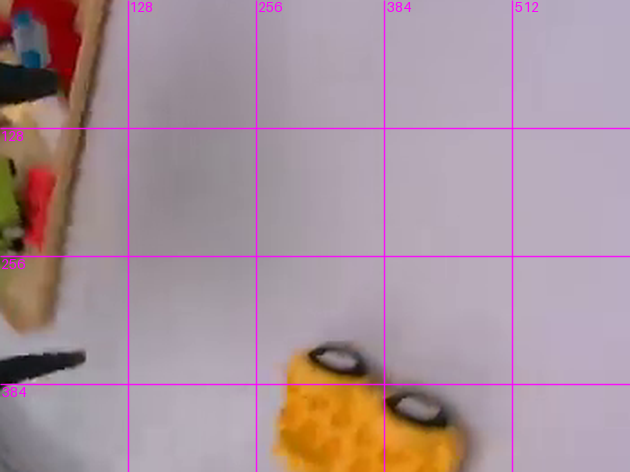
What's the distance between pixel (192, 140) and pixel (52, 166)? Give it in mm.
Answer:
They're about 169 mm apart.
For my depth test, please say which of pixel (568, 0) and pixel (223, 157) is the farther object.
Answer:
Farther: pixel (223, 157)
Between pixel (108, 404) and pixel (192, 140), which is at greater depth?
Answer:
Pixel (108, 404) lies farther out.
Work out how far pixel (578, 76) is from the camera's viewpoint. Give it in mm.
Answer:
259 mm from the camera.
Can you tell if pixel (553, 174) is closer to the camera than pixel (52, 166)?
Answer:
yes
